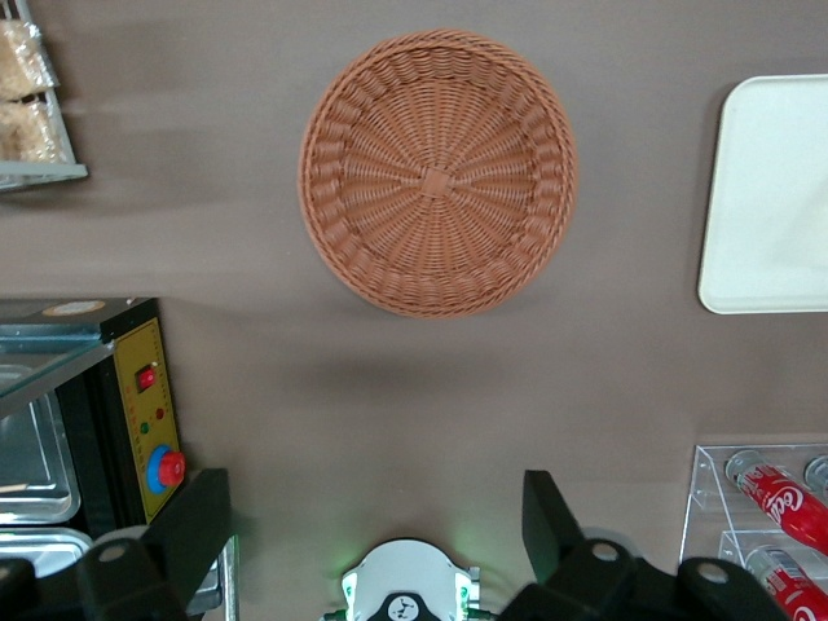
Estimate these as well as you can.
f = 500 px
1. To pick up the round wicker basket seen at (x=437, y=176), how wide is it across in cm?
It measures about 28.9 centimeters.
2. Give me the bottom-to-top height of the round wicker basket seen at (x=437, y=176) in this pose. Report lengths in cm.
It stands 5.9 centimeters high.
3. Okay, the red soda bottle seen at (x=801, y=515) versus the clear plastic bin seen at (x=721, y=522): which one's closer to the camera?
Looks like the red soda bottle.
